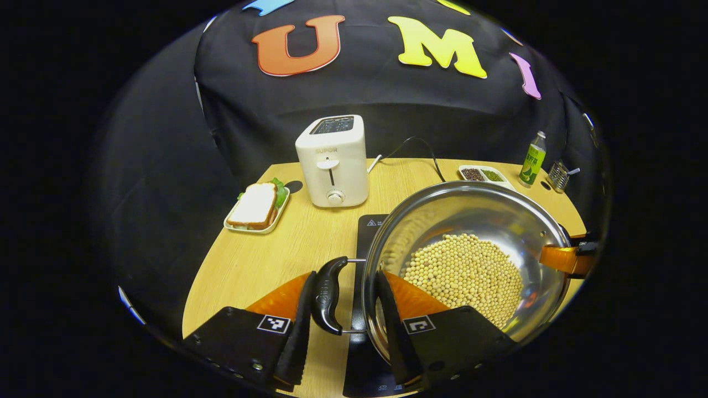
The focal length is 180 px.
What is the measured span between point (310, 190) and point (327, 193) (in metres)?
0.037

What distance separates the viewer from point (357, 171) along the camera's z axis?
0.299 metres

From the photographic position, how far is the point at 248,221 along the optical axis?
0.941 ft

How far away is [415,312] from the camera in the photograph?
0.247 feet

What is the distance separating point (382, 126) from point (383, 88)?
141 mm

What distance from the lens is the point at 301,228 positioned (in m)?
0.317

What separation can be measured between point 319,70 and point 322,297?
576 millimetres

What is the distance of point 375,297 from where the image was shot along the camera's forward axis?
0.111 meters

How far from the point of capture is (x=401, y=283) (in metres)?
0.114

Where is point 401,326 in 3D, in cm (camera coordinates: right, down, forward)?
(2.4, 6.9, 6.3)

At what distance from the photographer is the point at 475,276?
0.529ft

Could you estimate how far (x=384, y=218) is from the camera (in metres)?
0.258

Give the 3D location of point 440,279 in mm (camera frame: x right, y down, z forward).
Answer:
(102, 103, 169)

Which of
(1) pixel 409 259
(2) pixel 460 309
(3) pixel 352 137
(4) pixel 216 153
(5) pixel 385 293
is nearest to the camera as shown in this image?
(2) pixel 460 309

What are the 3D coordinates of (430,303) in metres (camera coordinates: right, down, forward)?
(0.047, 0.070, 0.083)

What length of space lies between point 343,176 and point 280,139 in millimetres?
363

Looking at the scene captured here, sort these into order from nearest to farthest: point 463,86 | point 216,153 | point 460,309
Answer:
point 460,309
point 463,86
point 216,153

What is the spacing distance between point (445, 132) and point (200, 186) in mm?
867

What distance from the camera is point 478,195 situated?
180 millimetres

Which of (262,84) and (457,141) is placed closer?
(262,84)

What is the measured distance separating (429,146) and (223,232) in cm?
65.0

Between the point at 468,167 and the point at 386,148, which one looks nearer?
the point at 468,167

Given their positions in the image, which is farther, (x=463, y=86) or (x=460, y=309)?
(x=463, y=86)
